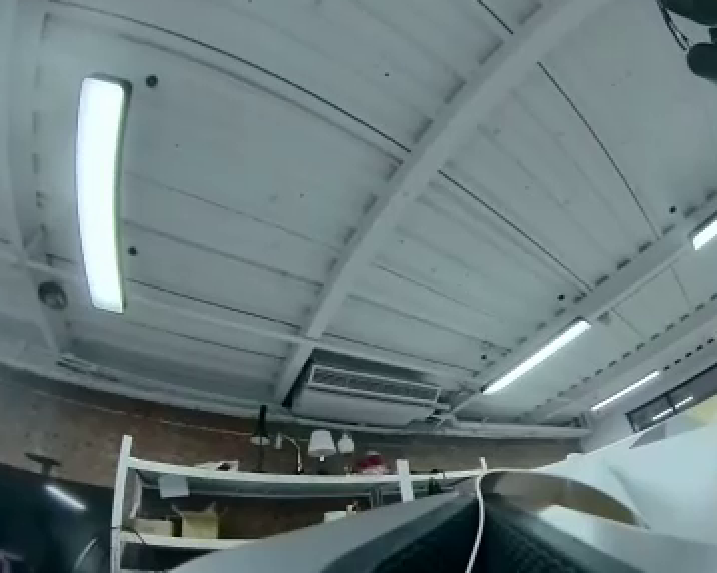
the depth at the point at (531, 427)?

Depth: 353.9 cm.

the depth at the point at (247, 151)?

Depth: 151.5 cm.

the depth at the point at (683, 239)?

Depth: 143.1 cm.

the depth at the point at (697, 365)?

Depth: 286.5 cm.

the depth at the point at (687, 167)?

Depth: 124.0 cm.

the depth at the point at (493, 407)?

Depth: 372.1 cm.

